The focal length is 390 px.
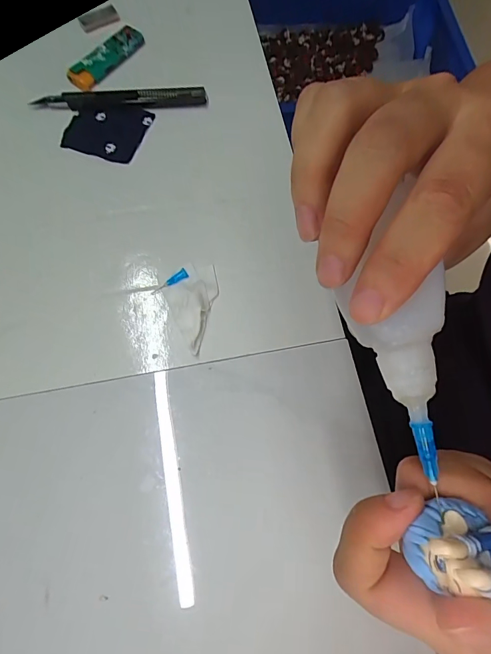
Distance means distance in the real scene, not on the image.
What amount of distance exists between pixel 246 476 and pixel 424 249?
200mm

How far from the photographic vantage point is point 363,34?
0.947 meters

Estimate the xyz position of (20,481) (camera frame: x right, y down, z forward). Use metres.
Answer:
(-0.143, 0.098, 0.248)

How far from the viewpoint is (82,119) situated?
0.334 metres

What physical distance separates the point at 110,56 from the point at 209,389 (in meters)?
0.307

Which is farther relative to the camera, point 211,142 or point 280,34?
point 280,34

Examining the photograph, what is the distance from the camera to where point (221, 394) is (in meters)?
0.270

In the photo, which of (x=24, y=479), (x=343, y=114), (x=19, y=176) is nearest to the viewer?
(x=343, y=114)

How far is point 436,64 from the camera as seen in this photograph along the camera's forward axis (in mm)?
859

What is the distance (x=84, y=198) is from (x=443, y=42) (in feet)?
2.954

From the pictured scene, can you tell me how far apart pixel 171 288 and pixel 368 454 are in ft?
0.582

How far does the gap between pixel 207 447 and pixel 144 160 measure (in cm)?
23.8

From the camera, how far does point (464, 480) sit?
130 mm

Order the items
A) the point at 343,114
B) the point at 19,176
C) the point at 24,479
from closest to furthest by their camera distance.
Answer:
the point at 343,114
the point at 24,479
the point at 19,176

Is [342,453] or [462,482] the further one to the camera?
[342,453]

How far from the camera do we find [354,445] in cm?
25.4

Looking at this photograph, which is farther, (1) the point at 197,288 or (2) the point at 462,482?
(1) the point at 197,288

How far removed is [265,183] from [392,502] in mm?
267

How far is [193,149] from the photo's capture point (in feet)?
1.118

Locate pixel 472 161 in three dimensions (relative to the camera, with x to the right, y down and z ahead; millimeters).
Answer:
(63, -46, 108)

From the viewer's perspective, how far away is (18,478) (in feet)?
0.813

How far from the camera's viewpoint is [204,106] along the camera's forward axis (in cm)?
34.4

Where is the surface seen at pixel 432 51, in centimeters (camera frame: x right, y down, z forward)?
(40.3, -59.3, 83.7)
